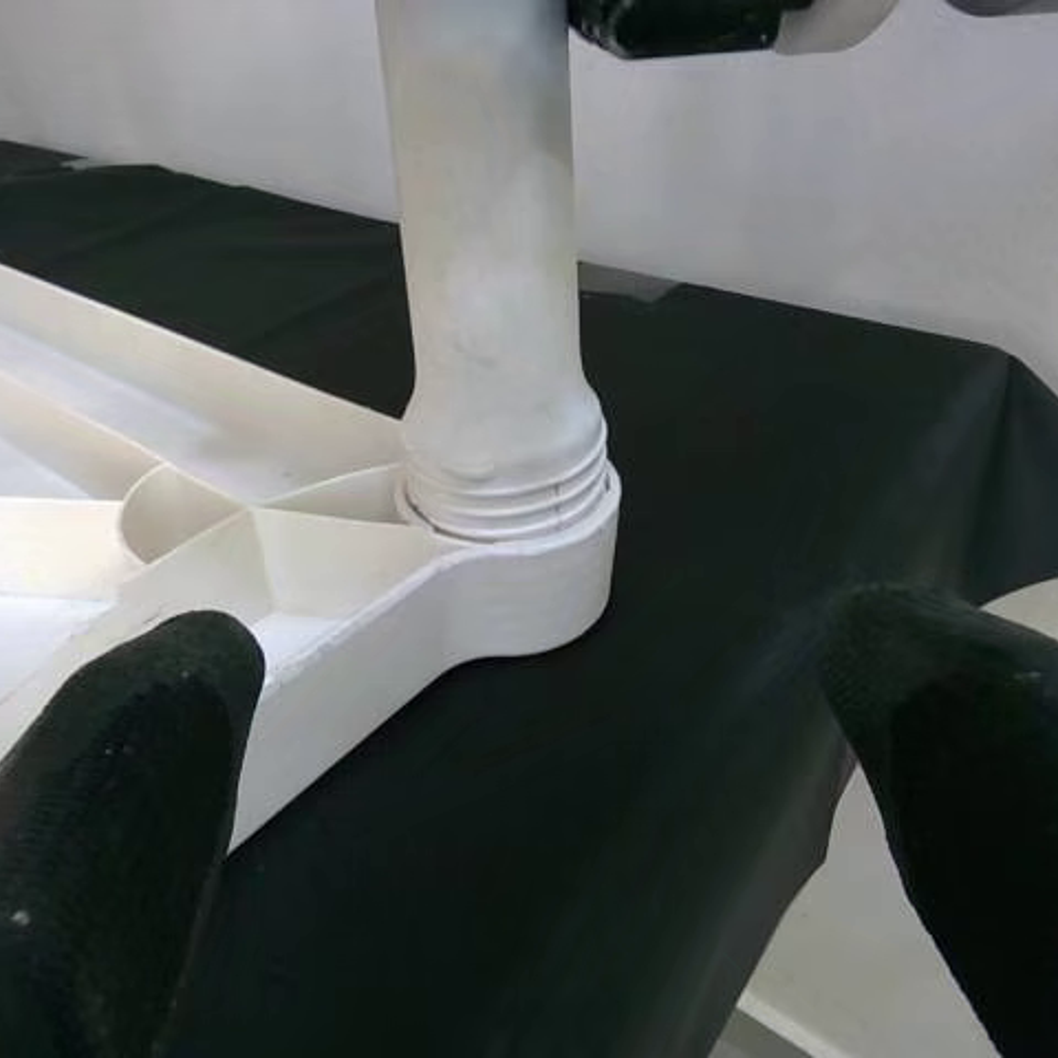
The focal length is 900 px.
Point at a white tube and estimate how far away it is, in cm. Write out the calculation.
Pixel: (503, 424)
Edge pixels: (407, 272), (574, 263)
Size in pixels = sqrt((574 - 407)^2 + (272 - 263)^2) = 167 px
Real size ≈ 4.0 cm
Distance from the camera = focal length * real size / size in pixels = 900 * 4.0 / 167 = 21.6 cm
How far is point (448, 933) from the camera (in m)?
0.188
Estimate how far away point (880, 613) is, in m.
0.092
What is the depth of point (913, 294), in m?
0.412
